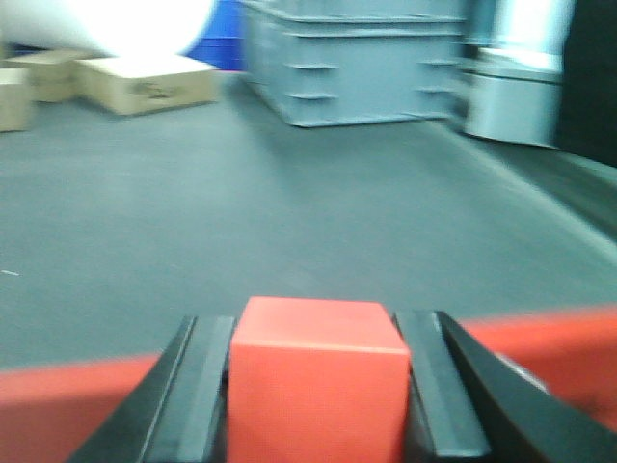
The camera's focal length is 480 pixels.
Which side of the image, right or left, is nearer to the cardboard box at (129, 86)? left
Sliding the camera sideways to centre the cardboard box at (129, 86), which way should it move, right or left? left
